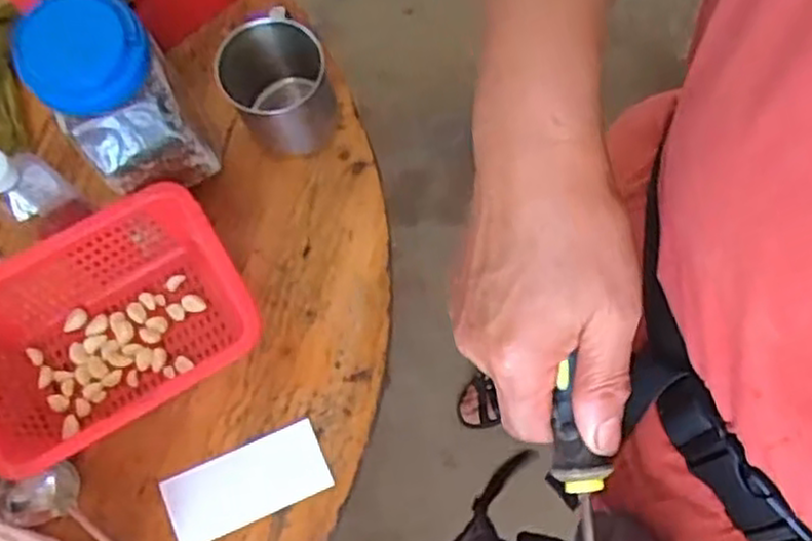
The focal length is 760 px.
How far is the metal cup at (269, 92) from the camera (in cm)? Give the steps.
Opposite edges: (241, 23), (325, 147)
Actual size: about 15.0 cm
Size in the image = sqrt((325 - 241)^2 + (147 - 23)^2) = 150 px
Distance from the camera = focal length * actual size / size in the image = 760 * 15.0 / 150 = 76.0 cm
